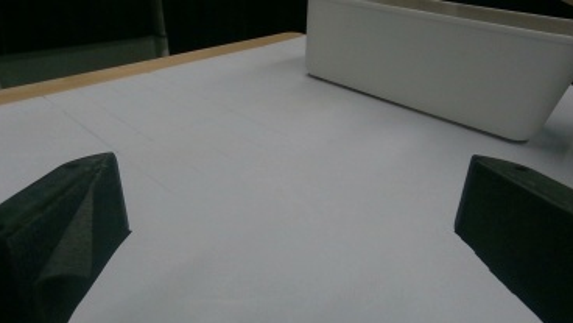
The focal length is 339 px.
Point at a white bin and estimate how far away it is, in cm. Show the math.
Pixel: (448, 70)
Edges: (308, 46), (570, 83)
Size in pixels = √((570 - 308)² + (83 - 46)²) = 265 px
Actual size ≈ 25.5 cm
Depth = focal length × actual size / size in pixels = 339 × 25.5 / 265 = 32.6 cm
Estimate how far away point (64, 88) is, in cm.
40.8
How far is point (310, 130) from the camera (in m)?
0.320
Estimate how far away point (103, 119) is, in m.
0.311
